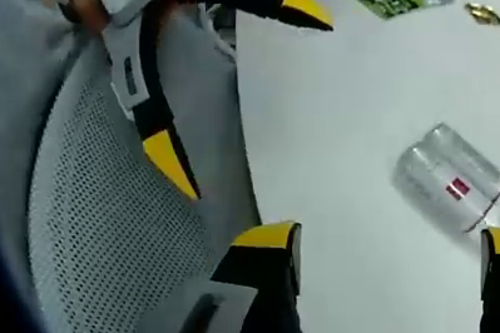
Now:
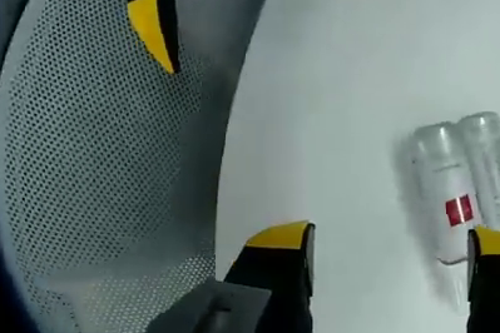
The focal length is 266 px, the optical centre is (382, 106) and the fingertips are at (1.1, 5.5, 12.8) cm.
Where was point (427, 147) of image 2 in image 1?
[413, 164]
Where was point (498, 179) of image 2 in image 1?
[471, 159]
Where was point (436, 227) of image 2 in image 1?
[449, 208]
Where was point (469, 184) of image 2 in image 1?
[453, 171]
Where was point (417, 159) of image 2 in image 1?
[411, 175]
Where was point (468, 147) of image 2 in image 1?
[438, 150]
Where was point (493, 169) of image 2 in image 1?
[463, 155]
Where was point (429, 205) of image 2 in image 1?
[436, 197]
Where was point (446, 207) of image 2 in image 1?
[448, 191]
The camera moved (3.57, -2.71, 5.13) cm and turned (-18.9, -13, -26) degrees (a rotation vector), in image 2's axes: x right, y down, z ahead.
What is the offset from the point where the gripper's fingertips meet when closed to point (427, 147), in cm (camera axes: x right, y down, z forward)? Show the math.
Same point in image 1: (413, 164)
Lens distortion: small
Without the rotation = (413, 164) rotated by (18.9, 13, 26) degrees = (464, 100)
Parallax in y = 100 − 147 = -47 px
Pixels from centre = 100 − 106 = -6 px
Depth = (focal length × move down − pixels from centre × move ahead) / parallax = (266 × (-2.71) − (-6) × 5.13) / (-47) = (-720.86 − (-30.78)) / (-47) = -690.08 / (-47) = 14.7 cm
Right of the camera = (x − centre x) × depth / focal length = (427 − 382) × 14.7 / 266 = 2.5 cm
Down from the camera = (y − centre y) × depth / focal length = (147 − 106) × 14.7 / 266 = 2.3 cm
From the fingertips = (right, down, depth) − fingertips = (2.5, 2.3, 14.7) − (1.1, 5.5, 12.8) = (1.4, -3.2, 1.9) cm
Between the fingers? no
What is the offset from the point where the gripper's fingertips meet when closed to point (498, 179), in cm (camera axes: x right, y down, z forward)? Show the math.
Same point in image 1: (471, 159)
Lens distortion: significant, but it mostly cancels in the depth
Without the rotation = (471, 159) rotated by (18.9, 13, 26) degrees = (523, 124)
Parallax in y = 124 − 179 = -55 px
Pixels from centre = 124 − 106 = 18 px
Depth = (focal length × move down − pixels from centre × move ahead) / parallax = (266 × (-2.71) − 18 × 5.13) / (-55) = (-720.86 − 92.34) / (-55) = -813.2 / (-55) = 14.8 cm
Right of the camera ≈ 7.1 cm
Down from the camera ≈ 4.5 cm
From the fingertips = (right, down, depth) − fingertips = (7.1, 4.5, 14.8) − (1.1, 5.5, 12.8) = (6.0, -1.0, 2.0) cm
Between the fingers? no
